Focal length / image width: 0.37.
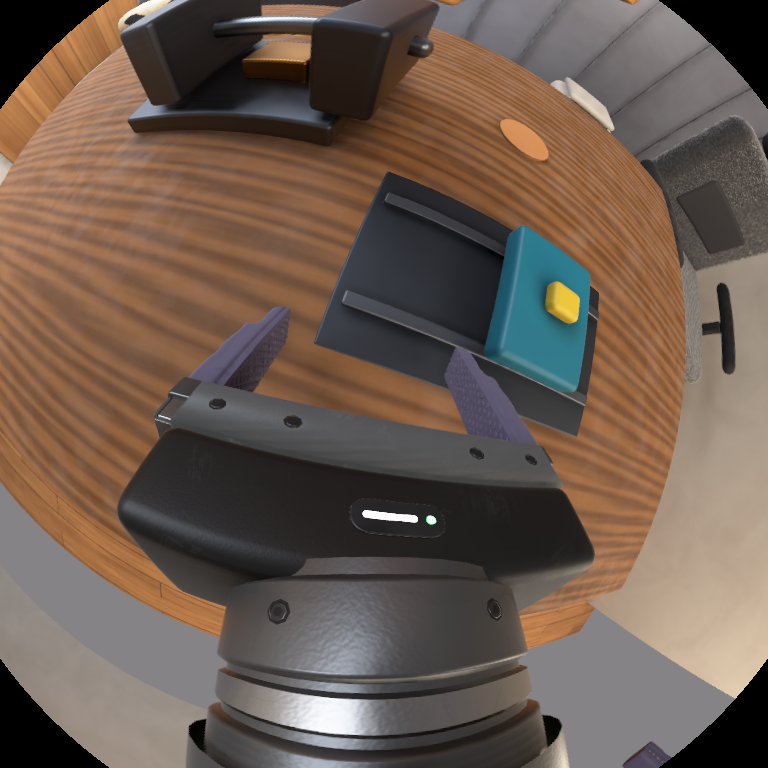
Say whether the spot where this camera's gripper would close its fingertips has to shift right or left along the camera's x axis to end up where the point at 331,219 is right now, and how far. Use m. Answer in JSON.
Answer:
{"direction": "left", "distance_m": 0.035}

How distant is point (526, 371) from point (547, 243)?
113 millimetres

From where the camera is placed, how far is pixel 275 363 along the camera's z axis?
19.7 centimetres

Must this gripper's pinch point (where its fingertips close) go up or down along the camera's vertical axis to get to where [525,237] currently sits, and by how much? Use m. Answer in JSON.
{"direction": "up", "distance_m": 0.091}

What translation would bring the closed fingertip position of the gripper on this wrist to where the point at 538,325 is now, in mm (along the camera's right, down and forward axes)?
(123, -17, 3)

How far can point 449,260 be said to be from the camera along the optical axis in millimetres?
223

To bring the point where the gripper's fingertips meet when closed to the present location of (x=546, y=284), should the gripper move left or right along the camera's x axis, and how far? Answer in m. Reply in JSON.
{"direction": "right", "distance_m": 0.136}

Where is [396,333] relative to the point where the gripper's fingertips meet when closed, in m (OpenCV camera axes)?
(0.018, -0.012, 0.030)

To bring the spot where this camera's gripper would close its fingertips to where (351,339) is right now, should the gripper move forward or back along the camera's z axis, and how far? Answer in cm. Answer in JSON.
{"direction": "forward", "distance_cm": 2.4}

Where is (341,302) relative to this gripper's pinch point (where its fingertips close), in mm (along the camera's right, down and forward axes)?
(-22, -32, 14)

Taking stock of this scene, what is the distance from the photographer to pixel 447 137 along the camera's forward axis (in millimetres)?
228

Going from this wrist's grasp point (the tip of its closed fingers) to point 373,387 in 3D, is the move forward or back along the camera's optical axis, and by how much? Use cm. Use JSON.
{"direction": "forward", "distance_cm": 2.8}

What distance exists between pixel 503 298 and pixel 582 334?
0.269 feet

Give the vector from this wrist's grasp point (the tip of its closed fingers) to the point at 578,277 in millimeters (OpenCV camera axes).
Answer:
(180, -68, 15)

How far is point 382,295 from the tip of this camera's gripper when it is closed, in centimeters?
5.1

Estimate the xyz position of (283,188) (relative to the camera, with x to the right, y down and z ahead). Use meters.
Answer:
(-0.087, -0.170, 0.196)

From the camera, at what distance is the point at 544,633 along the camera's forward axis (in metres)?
1.255

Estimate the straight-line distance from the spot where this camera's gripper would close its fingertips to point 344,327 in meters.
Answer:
0.034

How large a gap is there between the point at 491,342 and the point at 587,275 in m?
0.130

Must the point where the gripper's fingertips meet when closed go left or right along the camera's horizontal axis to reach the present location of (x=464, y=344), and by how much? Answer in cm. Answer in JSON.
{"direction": "right", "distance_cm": 7.1}
